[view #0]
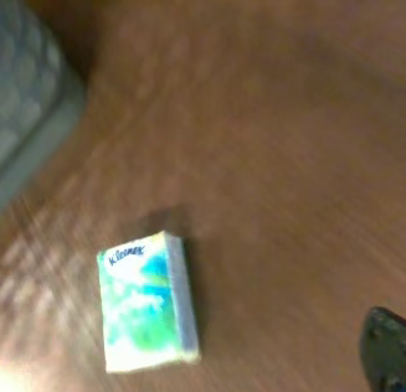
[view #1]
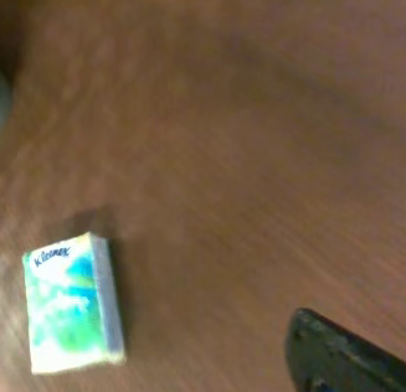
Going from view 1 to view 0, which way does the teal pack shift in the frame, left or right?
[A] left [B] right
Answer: B
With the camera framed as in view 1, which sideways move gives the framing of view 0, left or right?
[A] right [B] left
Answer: B
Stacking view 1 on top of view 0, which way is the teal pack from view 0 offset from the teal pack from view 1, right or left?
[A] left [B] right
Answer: B
